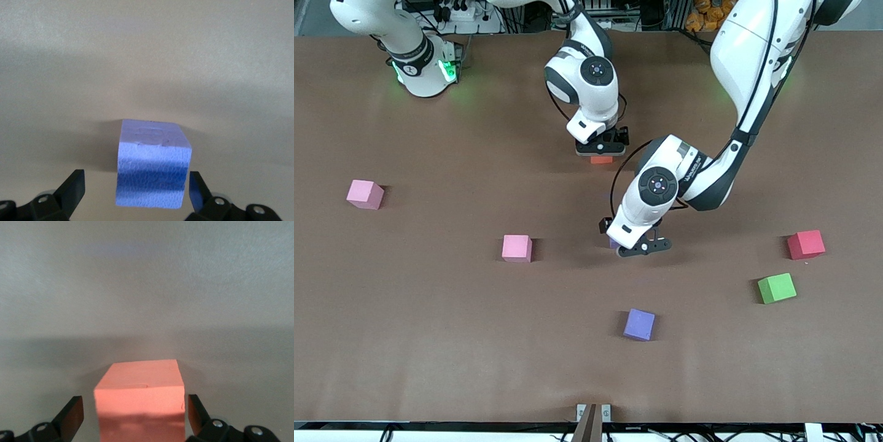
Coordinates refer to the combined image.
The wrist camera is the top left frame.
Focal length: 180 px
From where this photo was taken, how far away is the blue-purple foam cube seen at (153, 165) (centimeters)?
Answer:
13.8 cm
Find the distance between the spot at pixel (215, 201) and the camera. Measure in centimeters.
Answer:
10.6 cm
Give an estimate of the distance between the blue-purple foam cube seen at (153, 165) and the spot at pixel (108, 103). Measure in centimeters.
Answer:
8.1 cm
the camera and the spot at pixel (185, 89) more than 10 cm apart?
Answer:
yes
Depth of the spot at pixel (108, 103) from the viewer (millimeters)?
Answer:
183 mm
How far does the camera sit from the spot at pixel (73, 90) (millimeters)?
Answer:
177 mm
